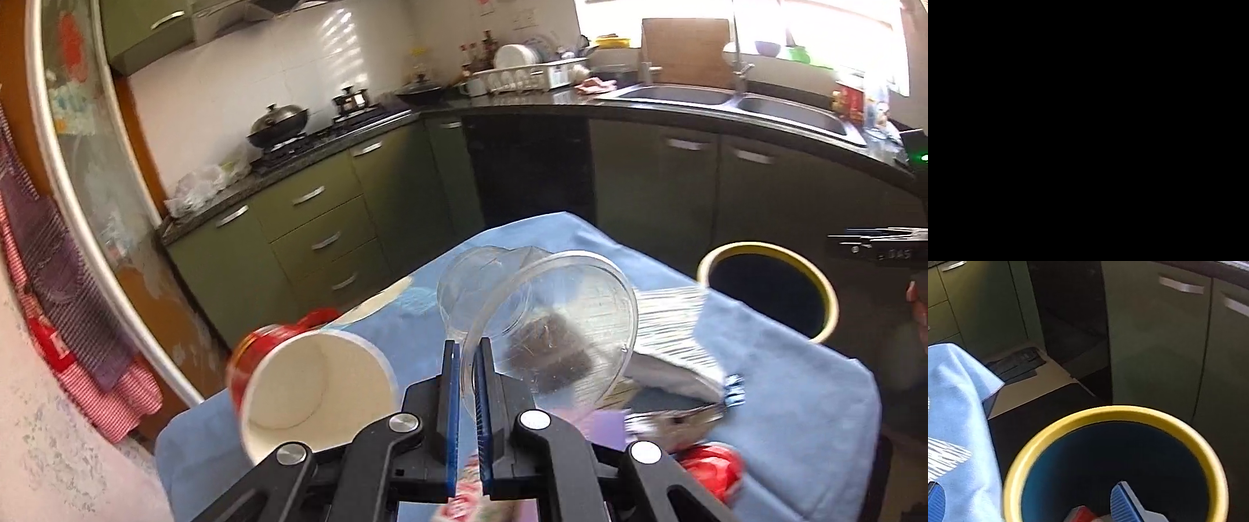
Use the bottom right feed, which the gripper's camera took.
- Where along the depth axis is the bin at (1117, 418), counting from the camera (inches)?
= 14
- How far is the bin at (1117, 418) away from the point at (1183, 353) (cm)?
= 42
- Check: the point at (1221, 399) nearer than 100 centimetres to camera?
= yes
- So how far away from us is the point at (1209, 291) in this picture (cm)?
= 54
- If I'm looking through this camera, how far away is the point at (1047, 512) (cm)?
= 35
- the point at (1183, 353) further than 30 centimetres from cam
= yes
